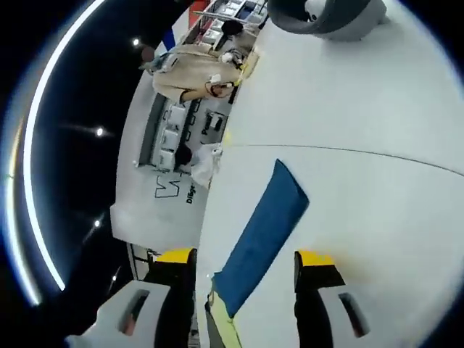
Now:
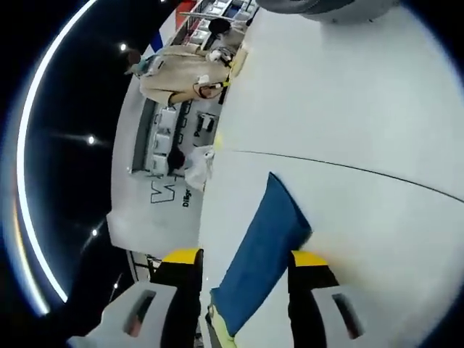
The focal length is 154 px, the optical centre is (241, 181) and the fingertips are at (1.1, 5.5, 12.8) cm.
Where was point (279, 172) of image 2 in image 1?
[285, 159]
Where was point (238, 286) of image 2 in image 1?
[241, 263]
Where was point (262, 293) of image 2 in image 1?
[261, 269]
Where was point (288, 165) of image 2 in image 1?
[293, 153]
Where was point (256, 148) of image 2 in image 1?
[265, 142]
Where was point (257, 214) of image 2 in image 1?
[262, 198]
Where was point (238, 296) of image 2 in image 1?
[240, 275]
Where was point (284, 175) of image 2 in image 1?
[290, 161]
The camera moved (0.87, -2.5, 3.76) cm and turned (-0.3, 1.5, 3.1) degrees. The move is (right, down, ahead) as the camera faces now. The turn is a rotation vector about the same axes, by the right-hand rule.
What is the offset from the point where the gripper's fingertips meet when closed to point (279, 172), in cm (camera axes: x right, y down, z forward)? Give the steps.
Same point in image 1: (285, 159)
Lens distortion: too large to triangulate
Depth ≈ 16.8 cm
Right of the camera ≈ 4.3 cm
Down from the camera ≈ -1.0 cm
From the fingertips = (right, down, depth) - fingertips = (4.3, -1.0, 16.8) - (1.1, 5.5, 12.8) = (3.2, -6.5, 4.0) cm
Would closing now pinch that exact spot? no
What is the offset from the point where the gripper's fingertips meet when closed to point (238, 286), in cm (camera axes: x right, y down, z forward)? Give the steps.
Same point in image 1: (241, 263)
Lens distortion: too large to triangulate
Depth ≈ 21.6 cm
Right of the camera ≈ -0.4 cm
Down from the camera ≈ 17.6 cm
From the fingertips = (right, down, depth) - fingertips = (-0.4, 17.6, 21.6) - (1.1, 5.5, 12.8) = (-1.5, 12.1, 8.8) cm
Would closing now pinch that exact spot? no
